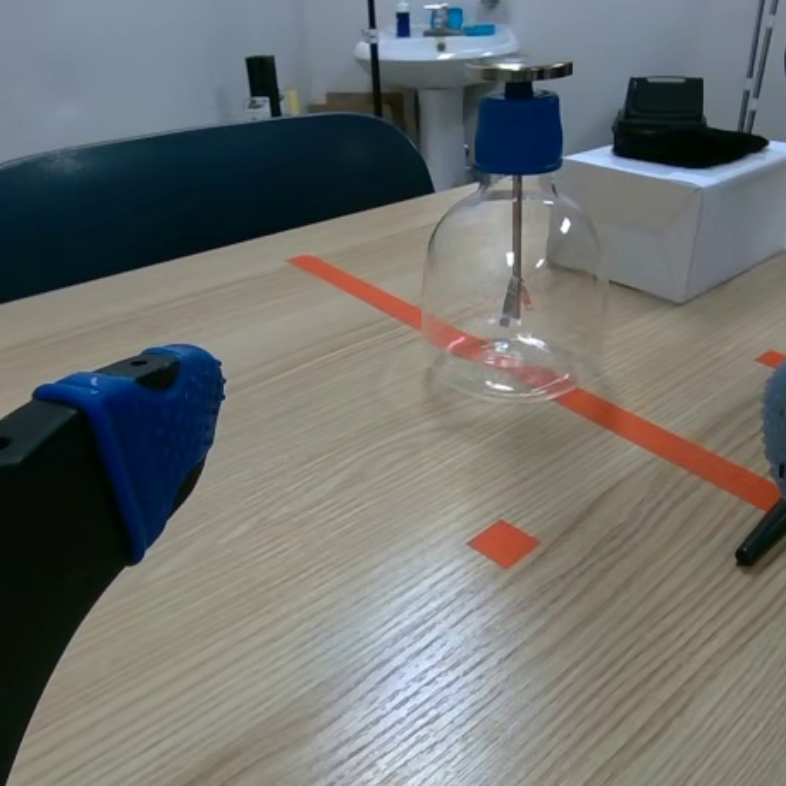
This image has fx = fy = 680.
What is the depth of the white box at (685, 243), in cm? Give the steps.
Physical size: about 8.1 cm
Endpoints: (684, 169), (687, 300)
Size in pixels = sqrt((687 - 684)^2 + (300 - 169)^2) = 131 px
Depth = focal length * physical size / size in pixels = 680 * 8.1 / 131 = 42.0 cm
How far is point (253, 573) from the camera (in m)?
0.242
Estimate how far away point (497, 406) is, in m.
0.337
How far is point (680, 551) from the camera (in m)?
0.248
